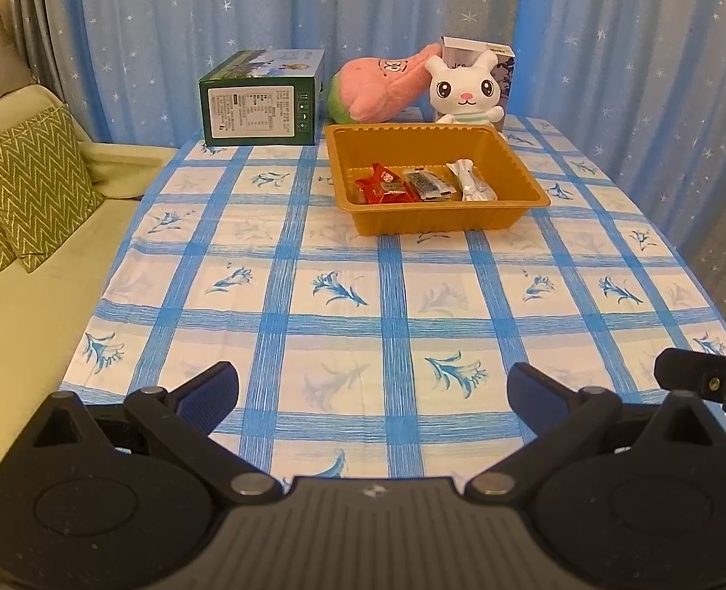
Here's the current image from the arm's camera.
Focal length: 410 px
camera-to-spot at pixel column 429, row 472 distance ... 0.299 m
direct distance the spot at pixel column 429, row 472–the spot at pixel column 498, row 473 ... 0.261 m
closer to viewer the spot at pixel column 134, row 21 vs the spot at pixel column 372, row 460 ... the spot at pixel column 372, row 460
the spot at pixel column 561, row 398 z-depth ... 0.098 m
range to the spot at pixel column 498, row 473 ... 0.064 m
